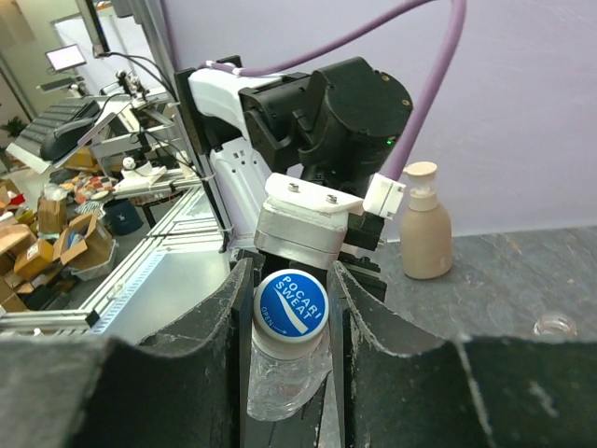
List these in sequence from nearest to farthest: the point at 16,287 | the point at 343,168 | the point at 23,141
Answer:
1. the point at 343,168
2. the point at 23,141
3. the point at 16,287

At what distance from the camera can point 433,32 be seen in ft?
2.049

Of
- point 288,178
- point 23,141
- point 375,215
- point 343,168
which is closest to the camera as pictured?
point 375,215

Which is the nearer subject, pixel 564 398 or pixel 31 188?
pixel 564 398

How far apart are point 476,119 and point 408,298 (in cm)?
36.1

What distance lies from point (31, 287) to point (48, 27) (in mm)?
3019

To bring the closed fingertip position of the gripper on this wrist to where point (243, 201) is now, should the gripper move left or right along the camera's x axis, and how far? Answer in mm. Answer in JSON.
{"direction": "left", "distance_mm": 74}

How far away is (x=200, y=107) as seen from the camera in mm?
477

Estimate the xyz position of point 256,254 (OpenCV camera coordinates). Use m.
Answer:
(-0.024, 0.018, 0.222)

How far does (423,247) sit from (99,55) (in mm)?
620

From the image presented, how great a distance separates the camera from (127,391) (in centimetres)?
3.1

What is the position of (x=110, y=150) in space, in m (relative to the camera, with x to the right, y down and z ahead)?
(-0.414, -0.166, 0.806)

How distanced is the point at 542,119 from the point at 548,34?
14.3 centimetres

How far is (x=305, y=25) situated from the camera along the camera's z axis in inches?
25.96

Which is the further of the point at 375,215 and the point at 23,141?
the point at 23,141

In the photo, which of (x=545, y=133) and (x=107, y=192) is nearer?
(x=545, y=133)

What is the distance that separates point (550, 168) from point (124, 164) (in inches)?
50.65

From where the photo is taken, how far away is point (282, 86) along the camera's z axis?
0.317 metres

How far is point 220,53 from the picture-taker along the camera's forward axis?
0.714 metres

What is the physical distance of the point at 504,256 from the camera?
65.9 cm

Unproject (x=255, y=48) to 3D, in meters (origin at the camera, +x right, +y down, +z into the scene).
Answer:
(-0.080, -0.339, 0.696)

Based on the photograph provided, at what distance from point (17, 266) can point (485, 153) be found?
2650 mm

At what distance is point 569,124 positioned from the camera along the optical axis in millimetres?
657

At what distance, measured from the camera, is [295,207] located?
0.569 feet

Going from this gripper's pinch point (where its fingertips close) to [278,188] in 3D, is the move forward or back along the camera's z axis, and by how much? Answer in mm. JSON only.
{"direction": "forward", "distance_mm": 34}

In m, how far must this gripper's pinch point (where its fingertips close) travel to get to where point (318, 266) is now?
0.029

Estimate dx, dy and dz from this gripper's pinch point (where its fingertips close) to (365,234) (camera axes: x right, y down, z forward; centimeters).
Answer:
(3.5, -1.3, 2.5)
